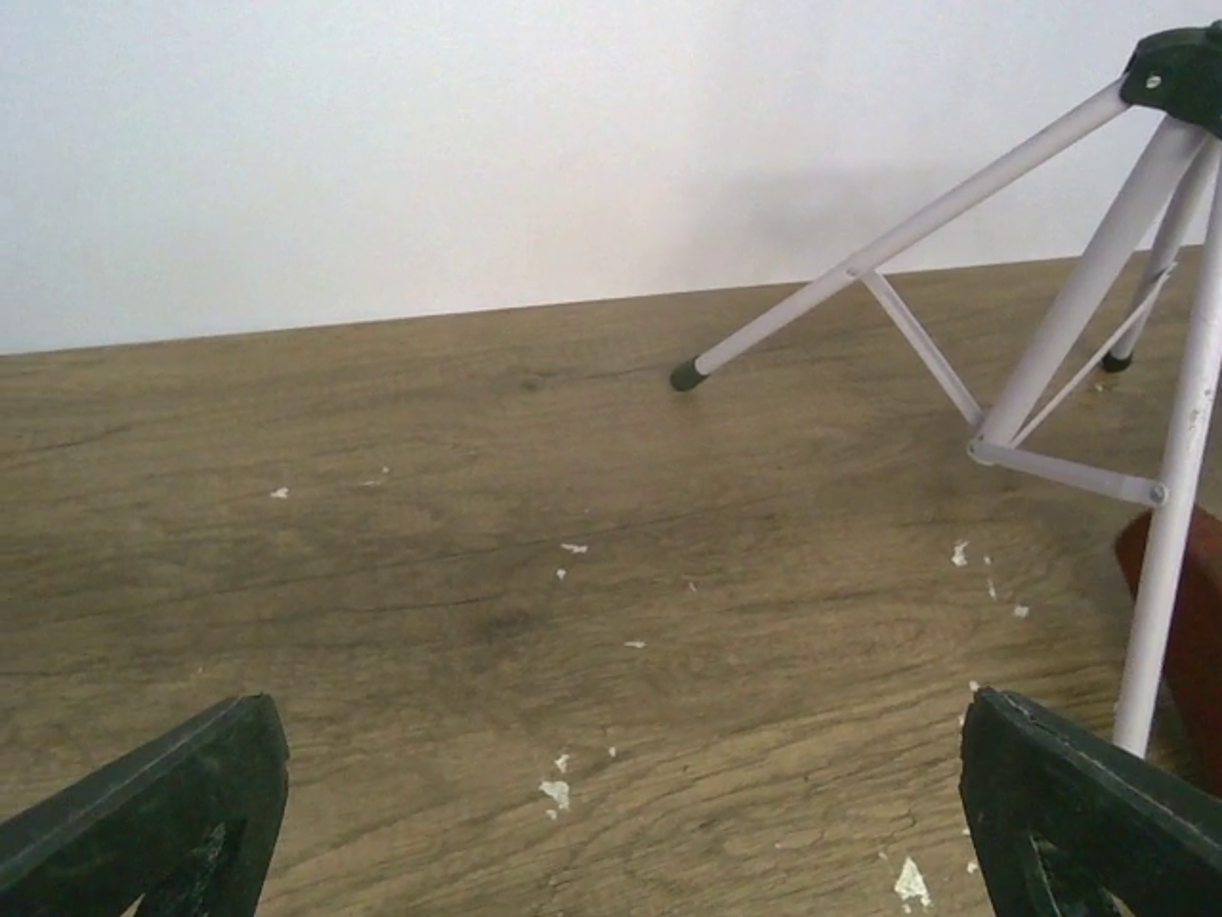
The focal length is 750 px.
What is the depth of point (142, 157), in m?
0.45
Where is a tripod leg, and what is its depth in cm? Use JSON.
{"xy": [1083, 119], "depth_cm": 32.1}
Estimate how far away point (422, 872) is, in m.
0.32
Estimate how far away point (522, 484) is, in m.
0.47
